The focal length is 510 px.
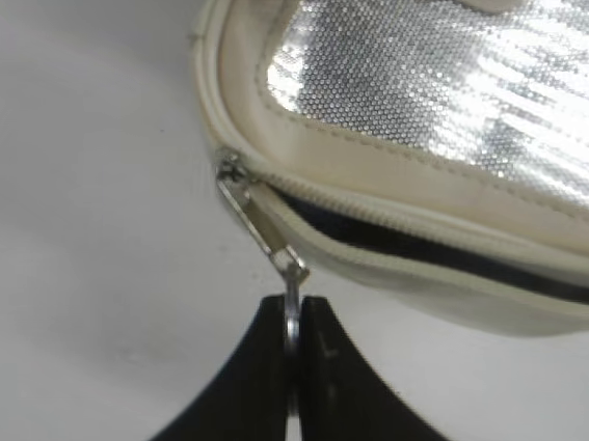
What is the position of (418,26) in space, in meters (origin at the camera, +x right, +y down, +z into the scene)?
(0.030, -0.048, 0.125)

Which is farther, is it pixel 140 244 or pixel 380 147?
pixel 140 244

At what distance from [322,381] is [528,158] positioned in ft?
0.24

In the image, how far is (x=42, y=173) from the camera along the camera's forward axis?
0.870 feet

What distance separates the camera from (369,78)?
0.405ft

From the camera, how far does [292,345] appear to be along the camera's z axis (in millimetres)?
107

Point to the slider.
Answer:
[231,167]

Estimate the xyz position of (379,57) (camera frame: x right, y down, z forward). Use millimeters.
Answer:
(21, -40, 124)

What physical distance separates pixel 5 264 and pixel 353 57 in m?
0.22

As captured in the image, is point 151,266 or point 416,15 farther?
point 151,266

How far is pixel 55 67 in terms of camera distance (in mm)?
271

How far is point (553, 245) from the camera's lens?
11.6 cm

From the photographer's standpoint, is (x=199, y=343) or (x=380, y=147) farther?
(x=199, y=343)

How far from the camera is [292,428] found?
24.8 centimetres

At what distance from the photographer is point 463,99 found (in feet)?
0.40

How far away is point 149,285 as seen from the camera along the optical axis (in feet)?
0.85

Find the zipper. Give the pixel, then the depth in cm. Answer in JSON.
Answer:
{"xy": [366, 209], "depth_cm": 11.5}

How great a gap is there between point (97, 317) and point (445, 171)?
20.2 centimetres

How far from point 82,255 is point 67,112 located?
0.08 m
